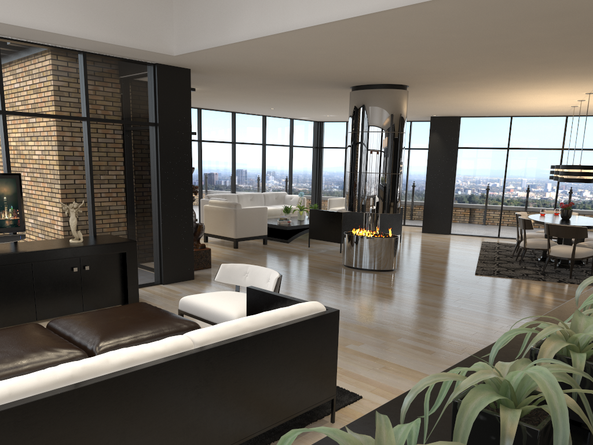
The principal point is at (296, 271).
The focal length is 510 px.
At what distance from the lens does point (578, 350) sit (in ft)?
3.74

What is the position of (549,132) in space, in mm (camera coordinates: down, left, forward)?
(-3023, -5532, 11163)

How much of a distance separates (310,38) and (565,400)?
4.61 m

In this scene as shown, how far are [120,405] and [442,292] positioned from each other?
5.26 metres

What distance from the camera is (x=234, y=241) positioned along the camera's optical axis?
9562 mm

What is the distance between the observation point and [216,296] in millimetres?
4440

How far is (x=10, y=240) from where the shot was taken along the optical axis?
4.93 m

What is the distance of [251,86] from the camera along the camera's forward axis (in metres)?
7.81

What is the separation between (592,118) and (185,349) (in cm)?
1141

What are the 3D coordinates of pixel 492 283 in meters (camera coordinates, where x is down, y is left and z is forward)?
(0.17, -2.78, 7.26)

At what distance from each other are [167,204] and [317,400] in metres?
4.22

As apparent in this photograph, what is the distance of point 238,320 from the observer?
105 inches

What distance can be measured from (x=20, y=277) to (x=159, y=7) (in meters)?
3.16

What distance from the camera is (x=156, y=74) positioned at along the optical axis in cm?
615

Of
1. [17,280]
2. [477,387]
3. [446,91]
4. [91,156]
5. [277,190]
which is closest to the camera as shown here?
[477,387]

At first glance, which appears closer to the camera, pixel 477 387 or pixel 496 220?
pixel 477 387

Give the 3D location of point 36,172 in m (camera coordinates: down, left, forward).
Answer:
(-1.06, 2.77, 5.44)

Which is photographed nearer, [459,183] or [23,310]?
[23,310]

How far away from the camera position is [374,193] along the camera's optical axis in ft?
25.0

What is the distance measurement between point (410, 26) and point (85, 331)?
347cm

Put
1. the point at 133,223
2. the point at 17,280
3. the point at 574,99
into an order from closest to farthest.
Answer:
the point at 17,280 → the point at 133,223 → the point at 574,99

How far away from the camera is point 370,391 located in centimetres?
372

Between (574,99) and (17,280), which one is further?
(574,99)
